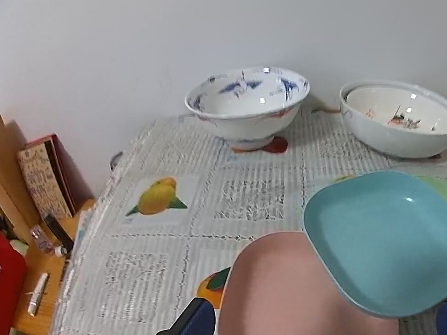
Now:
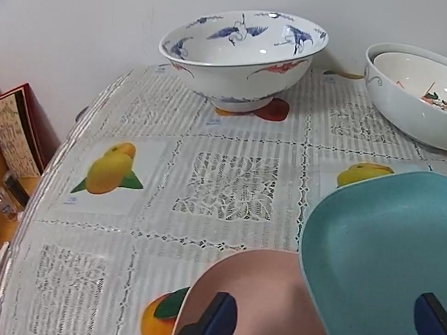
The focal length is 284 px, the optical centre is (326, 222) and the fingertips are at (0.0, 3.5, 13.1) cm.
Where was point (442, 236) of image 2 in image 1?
[399, 213]
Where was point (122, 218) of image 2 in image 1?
[175, 227]
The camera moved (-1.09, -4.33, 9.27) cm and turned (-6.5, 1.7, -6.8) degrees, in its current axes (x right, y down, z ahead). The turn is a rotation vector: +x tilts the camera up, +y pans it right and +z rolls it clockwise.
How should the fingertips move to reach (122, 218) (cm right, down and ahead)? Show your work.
Match in image 1: (175, 227)
Lens distortion: too large to triangulate
Estimated depth ≈ 18.9 cm
Right of the camera ≈ -16.8 cm
Down from the camera ≈ -0.4 cm
From the fingertips = (right, down, depth) - fingertips = (-16.8, -0.4, 18.9) - (0.0, 3.5, 13.1) = (-16.8, -3.9, 5.8) cm
Would closing now pinch that exact spot? no
